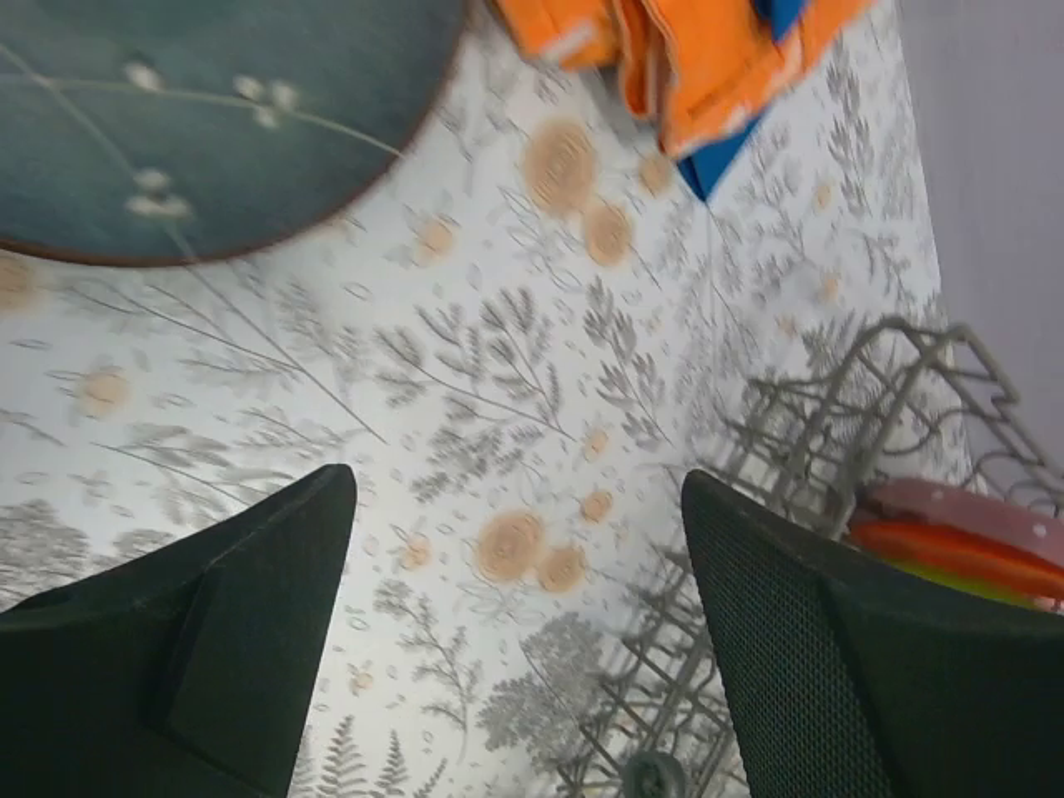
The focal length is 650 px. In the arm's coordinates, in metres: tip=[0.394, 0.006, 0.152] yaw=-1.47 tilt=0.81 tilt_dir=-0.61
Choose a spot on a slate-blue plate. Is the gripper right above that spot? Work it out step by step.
Slate-blue plate: pixel (178, 132)
Going straight down, the gripper lands at: (324, 368)
Gap right in the picture ≈ -0.043 m
Gap up in the picture ≈ 0.082 m
Picture right, in the arm's axes = (cos(yaw), sin(yaw)) = (cos(-1.47), sin(-1.47)) = (0.101, -0.995)
Picture up, in the arm's axes = (-sin(yaw), cos(yaw)) = (0.995, 0.101)
Move = gap right · picture right + gap up · picture up = -0.043 · (0.101, -0.995) + 0.082 · (0.995, 0.101) = (0.077, 0.051) m
New position = tip + move = (0.394, 0.006) + (0.077, 0.051) = (0.471, 0.057) m
Length of the move = √(0.077² + 0.051²) = 0.092 m
Lined up (within 0.02 m)? 0.092 ≥ 0.02, so no
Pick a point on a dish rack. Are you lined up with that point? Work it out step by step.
Dish rack: pixel (822, 436)
Going straight down, the gripper lands at: (324, 368)
Gap right in the picture ≈ 0.334 m
Gap up in the picture ≈ -0.090 m
Picture right, in the arm's axes = (cos(yaw), sin(yaw)) = (cos(-1.47), sin(-1.47)) = (0.101, -0.995)
Picture up, in the arm's axes = (-sin(yaw), cos(yaw)) = (0.995, 0.101)
Move = gap right · picture right + gap up · picture up = 0.334 · (0.101, -0.995) + (-0.090) · (0.995, 0.101) = (-0.056, -0.341) m
New position = tip + move = (0.394, 0.006) + (-0.056, -0.341) = (0.338, -0.335) m
Length of the move = √((-0.056)² + (-0.341)²) = 0.346 m
Lined up (within 0.02 m)? 0.346 ≥ 0.02, so no
